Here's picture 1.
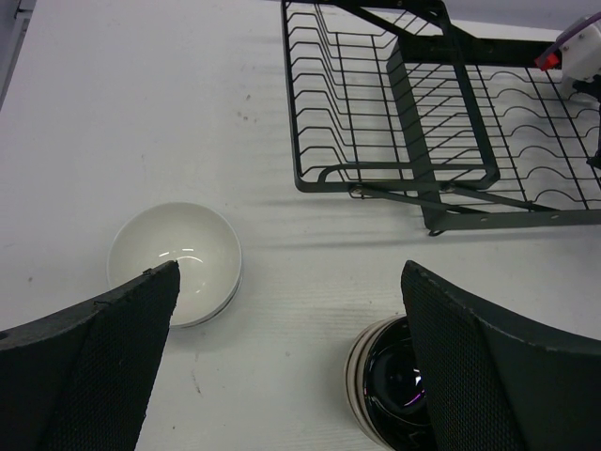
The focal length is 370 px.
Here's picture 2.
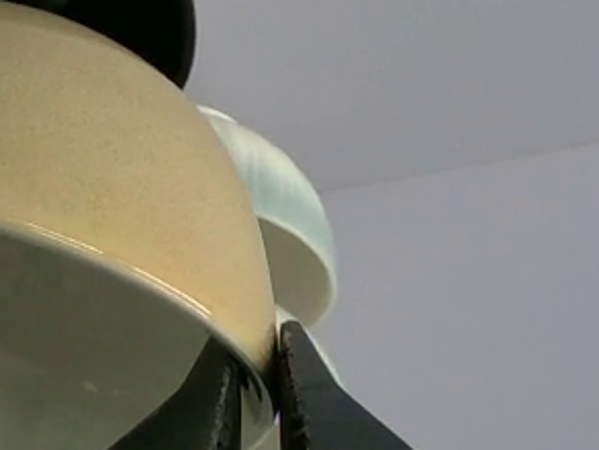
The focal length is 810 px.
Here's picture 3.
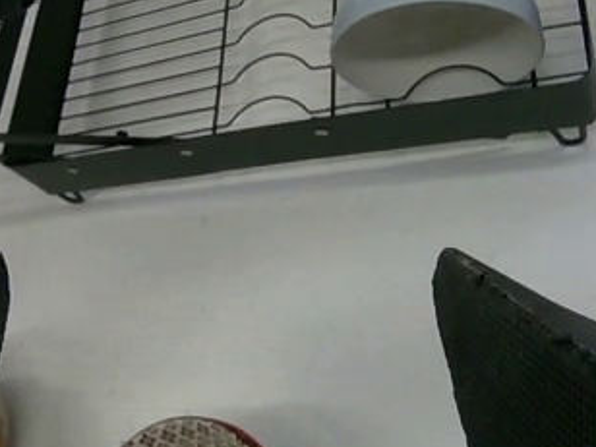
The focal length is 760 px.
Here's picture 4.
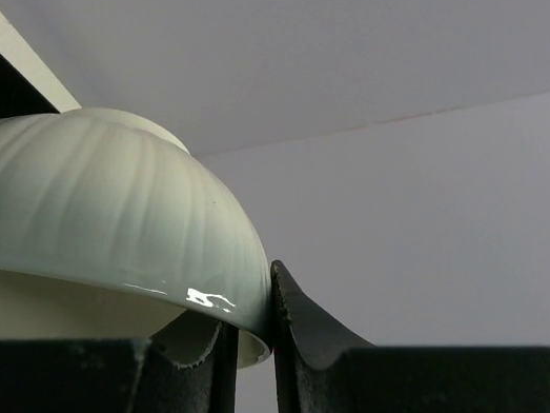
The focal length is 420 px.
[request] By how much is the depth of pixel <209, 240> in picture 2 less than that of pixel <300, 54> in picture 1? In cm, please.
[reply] 43.0
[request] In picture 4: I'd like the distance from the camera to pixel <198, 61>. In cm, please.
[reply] 32.9
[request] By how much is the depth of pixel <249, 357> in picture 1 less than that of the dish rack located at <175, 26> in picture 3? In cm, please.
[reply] 22.1
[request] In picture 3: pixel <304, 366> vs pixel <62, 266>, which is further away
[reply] pixel <62, 266>
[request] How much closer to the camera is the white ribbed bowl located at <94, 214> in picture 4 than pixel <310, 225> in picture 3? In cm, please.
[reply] 42.0
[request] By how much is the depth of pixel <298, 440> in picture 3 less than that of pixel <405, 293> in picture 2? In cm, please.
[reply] 15.1
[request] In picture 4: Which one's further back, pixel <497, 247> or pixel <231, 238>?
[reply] pixel <497, 247>
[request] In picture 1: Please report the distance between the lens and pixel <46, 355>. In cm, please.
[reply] 7.3
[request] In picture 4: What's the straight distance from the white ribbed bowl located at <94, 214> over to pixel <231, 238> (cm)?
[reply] 3.4
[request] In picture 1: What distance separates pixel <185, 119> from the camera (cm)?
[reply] 48.6
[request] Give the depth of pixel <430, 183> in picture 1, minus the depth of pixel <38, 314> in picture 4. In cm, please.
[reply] 21.2
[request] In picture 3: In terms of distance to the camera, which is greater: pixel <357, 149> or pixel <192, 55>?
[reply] pixel <192, 55>
